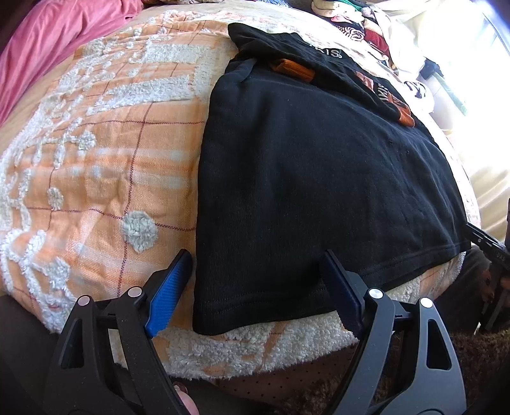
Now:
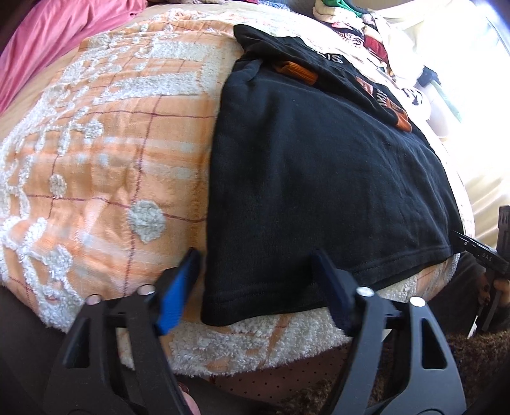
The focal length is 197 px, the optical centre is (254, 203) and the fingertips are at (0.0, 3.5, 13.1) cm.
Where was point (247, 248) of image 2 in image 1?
[238, 258]
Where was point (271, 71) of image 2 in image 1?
[266, 70]
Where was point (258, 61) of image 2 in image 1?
[251, 61]
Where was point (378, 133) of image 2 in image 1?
[379, 130]
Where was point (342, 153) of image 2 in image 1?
[340, 153]
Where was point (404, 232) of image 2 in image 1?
[407, 234]
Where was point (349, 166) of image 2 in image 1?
[348, 167]
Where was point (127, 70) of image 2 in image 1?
[120, 77]
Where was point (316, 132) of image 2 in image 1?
[312, 133]
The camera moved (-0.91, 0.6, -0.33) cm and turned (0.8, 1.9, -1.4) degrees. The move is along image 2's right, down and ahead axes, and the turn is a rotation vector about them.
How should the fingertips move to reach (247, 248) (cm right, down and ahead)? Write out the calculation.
Match in image 1: (238, 258)
Lens distortion: small
With the camera's turn undone = (238, 258) rotated by (-0.8, -1.9, 1.4) degrees = (230, 261)
Shift in x = 230 - 247 = -17 px
Pixels from centre = 230 - 254 = -24 px
Depth = (focal length * move right - pixels from centre * move ahead) / shift = (197 * (-0.91) - (-24) * (-0.33)) / (-17) = (-179.27 - 7.92) / (-17) = -187.19 / (-17) = 11.0 cm
Right of the camera = (x - centre x) * depth / focal length = (247 - 254) * 11.0 / 197 = -0.4 cm
Down from the camera = (y - centre y) * depth / focal length = (248 - 203) * 11.0 / 197 = 2.5 cm
Offset = (right, down, depth) - fingertips = (-0.4, 2.5, 11.0) - (0.0, 3.5, 13.1) = (-0.4, -1.0, -2.1) cm
If I closed now, would that point be between the fingertips? maybe
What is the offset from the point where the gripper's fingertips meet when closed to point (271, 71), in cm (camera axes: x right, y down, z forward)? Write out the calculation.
Match in image 1: (266, 70)
Lens distortion: too large to triangulate
Depth by eye ≈ 19.8 cm
Right of the camera ≈ 2.0 cm
Down from the camera ≈ -15.9 cm
Offset = (right, down, depth) - fingertips = (2.0, -15.9, 19.8) - (0.0, 3.5, 13.1) = (2.0, -19.4, 6.7) cm
If I closed now, would that point be between the fingertips? no
